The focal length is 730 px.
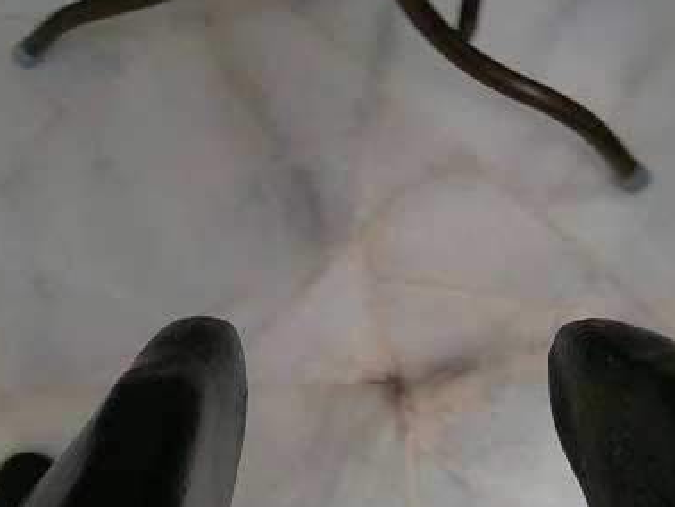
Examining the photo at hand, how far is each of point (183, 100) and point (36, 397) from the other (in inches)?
13.64

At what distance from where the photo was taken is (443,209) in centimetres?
72.2

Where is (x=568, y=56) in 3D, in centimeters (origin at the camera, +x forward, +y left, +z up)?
(81.9, -25.2, 21.5)

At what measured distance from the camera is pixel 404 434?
0.652 meters

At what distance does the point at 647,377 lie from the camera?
0.256 ft

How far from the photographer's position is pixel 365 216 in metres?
0.720

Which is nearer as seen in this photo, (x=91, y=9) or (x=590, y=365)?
(x=590, y=365)

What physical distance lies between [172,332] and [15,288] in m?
0.682

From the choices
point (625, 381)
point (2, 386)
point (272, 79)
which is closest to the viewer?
point (625, 381)

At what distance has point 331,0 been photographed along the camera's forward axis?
0.821 m

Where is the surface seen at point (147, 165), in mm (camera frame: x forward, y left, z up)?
(757, 200, 92)

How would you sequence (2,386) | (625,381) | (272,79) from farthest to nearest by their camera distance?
(272,79) → (2,386) → (625,381)

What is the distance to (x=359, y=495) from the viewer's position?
0.634 m

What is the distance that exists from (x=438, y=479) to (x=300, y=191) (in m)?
0.305

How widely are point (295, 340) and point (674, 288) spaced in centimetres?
36.3

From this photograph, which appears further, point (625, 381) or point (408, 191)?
point (408, 191)

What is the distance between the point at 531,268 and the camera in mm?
704

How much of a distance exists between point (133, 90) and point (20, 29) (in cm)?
16.0

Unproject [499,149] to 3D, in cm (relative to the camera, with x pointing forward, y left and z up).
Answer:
(75.0, -16.3, 10.5)

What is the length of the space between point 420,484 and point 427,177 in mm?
297

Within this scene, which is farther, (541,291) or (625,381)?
(541,291)

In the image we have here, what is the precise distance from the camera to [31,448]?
25.43 inches

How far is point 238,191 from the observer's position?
735 millimetres
